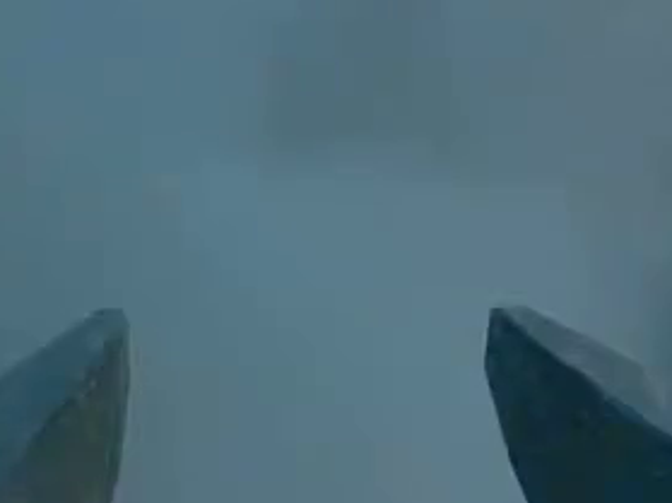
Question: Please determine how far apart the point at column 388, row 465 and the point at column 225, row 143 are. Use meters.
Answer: Around 0.157 m

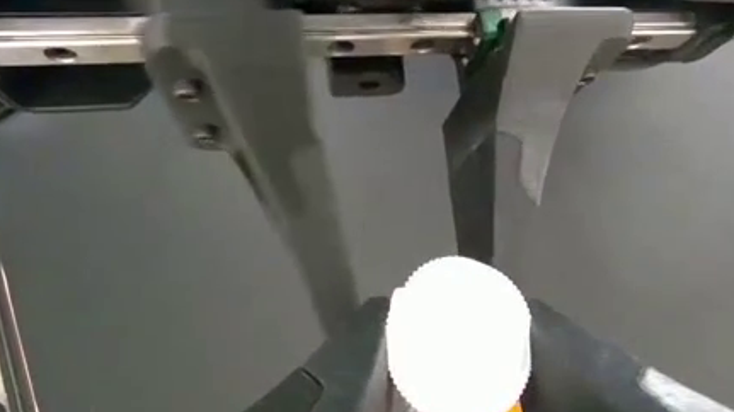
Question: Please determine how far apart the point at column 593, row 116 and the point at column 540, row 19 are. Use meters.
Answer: Around 0.281 m

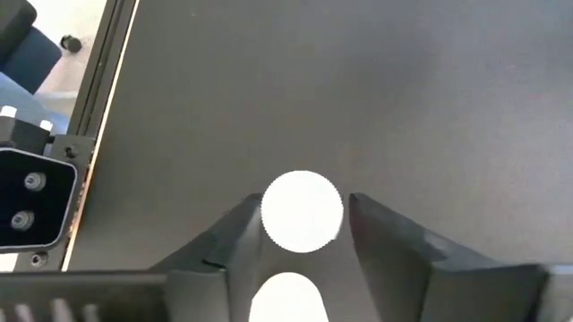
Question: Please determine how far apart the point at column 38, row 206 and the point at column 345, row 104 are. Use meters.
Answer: Around 0.164 m

